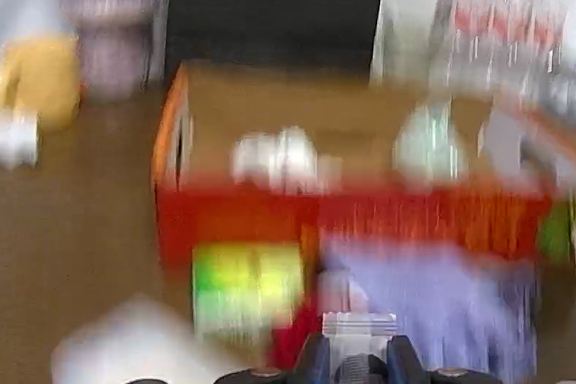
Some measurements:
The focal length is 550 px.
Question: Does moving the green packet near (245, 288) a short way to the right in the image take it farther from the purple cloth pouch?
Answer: no

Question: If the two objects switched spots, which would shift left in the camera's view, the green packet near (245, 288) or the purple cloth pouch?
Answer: the purple cloth pouch

